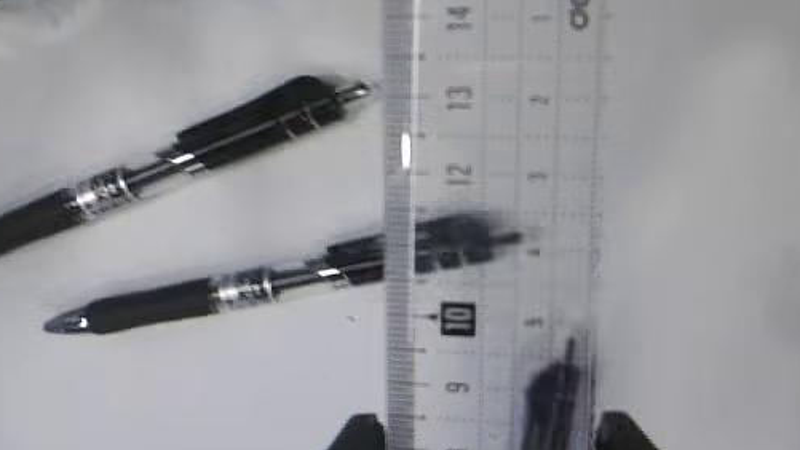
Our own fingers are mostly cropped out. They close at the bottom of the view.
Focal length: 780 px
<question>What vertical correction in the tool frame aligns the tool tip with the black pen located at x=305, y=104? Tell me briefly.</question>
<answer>Just 1.0 inches up.</answer>
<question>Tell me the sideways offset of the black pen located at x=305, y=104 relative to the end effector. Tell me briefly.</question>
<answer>Probably 1.9 inches left.</answer>
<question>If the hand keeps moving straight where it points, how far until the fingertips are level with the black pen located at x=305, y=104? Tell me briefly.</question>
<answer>Something like 4.9 inches.</answer>
